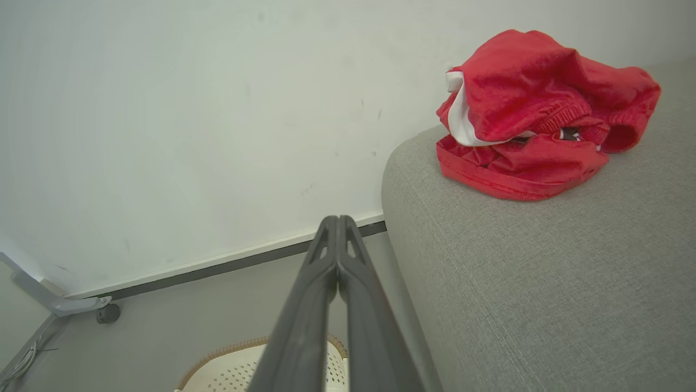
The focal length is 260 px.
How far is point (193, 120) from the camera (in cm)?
57.7
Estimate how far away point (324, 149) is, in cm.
63.8
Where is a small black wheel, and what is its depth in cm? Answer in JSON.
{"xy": [110, 312], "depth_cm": 77.6}
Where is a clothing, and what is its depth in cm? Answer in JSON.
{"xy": [545, 109], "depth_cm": 24.0}
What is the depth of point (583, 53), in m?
0.544
